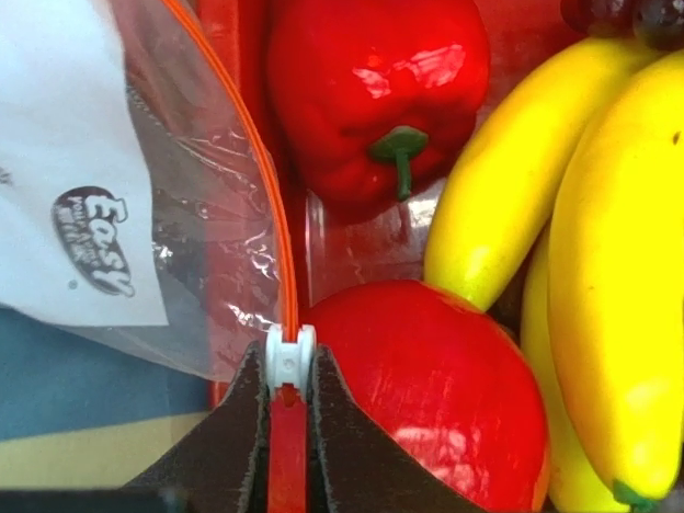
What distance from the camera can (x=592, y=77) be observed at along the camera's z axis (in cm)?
23.4

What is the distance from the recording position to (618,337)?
16.2cm

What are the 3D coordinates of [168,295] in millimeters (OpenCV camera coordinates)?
(-45, 10, 182)

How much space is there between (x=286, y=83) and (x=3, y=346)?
4.62 inches

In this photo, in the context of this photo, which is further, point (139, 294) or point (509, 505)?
point (139, 294)

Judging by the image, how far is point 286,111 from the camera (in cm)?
23.1

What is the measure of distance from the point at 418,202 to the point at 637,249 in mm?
116

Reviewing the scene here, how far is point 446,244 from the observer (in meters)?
0.209

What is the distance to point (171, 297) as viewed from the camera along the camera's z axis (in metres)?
0.182

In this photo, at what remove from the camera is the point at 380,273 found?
278 mm

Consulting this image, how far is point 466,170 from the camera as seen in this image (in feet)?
0.721

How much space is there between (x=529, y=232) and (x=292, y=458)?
0.100m

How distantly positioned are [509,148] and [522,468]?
10.1cm

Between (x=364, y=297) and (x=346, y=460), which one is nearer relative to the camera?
(x=346, y=460)

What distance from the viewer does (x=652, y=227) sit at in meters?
0.178

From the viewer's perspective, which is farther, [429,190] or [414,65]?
[429,190]

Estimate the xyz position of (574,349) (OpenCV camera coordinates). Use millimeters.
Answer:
(53, 21, 167)
